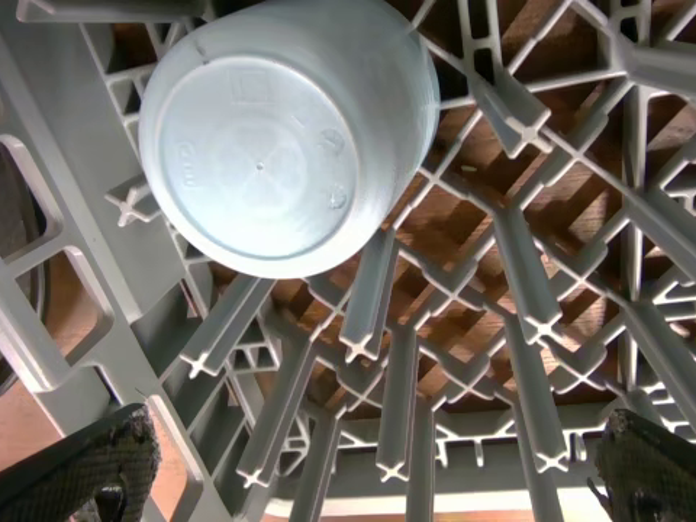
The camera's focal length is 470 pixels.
How far does point column 370, row 99 lie from the point of view of this shot (millimetres)? Tell me briefly.
Roughly 96mm.
Give me the depth of point column 210, row 202. Report lengths in millimetres. Answer in a sentence.
I'd say 107mm.
Guess how far point column 164, row 421 is from the lens. Report lengths in millimetres. Answer in a sentence.
It's 214mm away.
Need the farther of point column 576, row 141 and point column 329, row 403 from the camera. Answer in a sentence.
I think point column 329, row 403.
How far from the camera would you say point column 84, row 463 is (millimetres)? Answer in a sentence.
I'd estimate 75mm.
